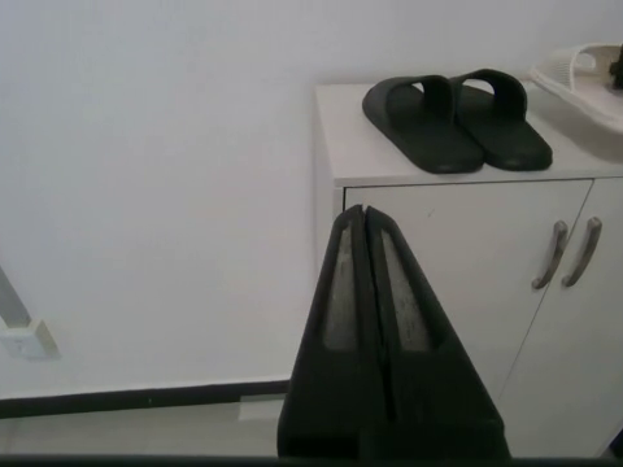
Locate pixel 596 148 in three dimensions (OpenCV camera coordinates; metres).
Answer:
(0.224, -0.067, 0.320)

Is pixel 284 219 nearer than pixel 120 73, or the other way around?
pixel 120 73

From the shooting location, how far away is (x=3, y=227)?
1.742ft

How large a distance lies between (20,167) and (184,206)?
183mm

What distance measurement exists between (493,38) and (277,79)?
0.24 metres

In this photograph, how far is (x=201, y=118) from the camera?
472mm

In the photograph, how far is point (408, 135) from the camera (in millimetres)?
307

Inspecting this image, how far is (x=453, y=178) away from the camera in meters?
0.28

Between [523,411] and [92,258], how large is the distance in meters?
0.58

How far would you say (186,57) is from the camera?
0.44 metres

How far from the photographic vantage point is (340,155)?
304 millimetres

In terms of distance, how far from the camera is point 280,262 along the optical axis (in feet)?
1.93

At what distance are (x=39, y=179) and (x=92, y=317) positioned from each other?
0.22m

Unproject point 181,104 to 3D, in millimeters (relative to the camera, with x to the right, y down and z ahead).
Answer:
(-141, -140, 463)

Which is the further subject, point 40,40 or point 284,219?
point 284,219

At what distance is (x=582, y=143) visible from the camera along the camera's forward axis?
0.33m

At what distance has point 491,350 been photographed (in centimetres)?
41.2

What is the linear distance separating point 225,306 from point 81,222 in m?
0.22

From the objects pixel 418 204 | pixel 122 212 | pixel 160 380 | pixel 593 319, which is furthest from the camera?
pixel 160 380

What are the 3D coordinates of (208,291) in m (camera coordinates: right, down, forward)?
(-0.148, 0.082, 0.611)

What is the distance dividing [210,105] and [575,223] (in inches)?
14.71

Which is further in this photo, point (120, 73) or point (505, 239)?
point (120, 73)

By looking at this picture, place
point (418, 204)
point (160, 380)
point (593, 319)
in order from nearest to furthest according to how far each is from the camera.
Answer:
point (418, 204)
point (593, 319)
point (160, 380)
